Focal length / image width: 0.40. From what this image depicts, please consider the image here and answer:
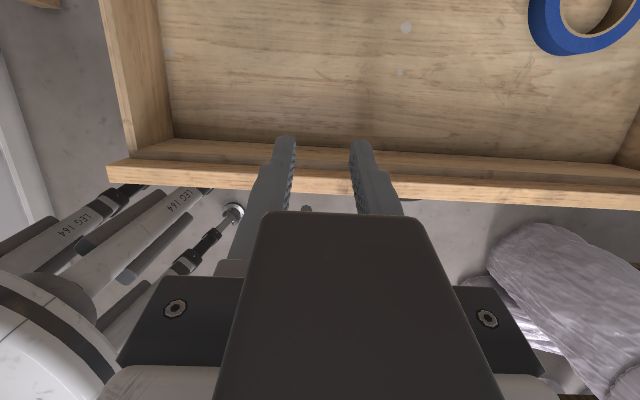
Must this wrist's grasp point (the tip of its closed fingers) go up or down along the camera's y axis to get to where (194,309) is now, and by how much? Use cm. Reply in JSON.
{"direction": "down", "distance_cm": 5.4}

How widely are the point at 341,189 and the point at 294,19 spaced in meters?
0.20

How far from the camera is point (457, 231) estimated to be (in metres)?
1.23

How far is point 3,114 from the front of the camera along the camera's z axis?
95.1 cm

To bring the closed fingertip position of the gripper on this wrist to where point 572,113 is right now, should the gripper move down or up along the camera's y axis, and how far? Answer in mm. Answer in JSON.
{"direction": "up", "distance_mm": 81}

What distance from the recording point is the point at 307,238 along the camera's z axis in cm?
4.5

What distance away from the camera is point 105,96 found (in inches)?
39.15

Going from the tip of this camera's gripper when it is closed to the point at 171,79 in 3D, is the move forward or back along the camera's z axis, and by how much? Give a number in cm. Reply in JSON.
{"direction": "forward", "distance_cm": 15.8}

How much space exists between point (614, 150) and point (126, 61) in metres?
0.60

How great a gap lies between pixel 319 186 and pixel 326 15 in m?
0.20

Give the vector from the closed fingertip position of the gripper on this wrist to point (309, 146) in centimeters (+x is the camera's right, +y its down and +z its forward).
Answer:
(-1.5, -4.0, 18.9)

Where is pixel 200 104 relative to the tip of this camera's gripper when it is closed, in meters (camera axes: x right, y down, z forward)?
(-0.150, -0.088, 0.169)

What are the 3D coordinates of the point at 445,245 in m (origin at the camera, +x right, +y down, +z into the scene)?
(0.583, 0.211, 1.255)

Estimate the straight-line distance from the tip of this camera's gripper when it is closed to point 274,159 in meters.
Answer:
0.04

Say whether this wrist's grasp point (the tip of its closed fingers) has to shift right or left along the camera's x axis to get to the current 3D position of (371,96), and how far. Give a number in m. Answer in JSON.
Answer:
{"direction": "right", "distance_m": 0.062}

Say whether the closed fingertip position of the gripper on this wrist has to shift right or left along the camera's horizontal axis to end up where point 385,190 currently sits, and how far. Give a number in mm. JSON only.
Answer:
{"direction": "right", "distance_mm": 27}

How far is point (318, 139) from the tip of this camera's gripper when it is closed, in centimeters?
19.4

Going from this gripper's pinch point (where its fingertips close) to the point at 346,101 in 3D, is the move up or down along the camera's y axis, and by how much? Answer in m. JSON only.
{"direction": "up", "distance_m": 0.092}

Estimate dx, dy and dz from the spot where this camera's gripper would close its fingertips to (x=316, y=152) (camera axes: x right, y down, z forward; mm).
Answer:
(-6, -26, 155)

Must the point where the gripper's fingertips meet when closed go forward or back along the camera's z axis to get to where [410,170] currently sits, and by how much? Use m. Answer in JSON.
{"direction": "forward", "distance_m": 0.124}
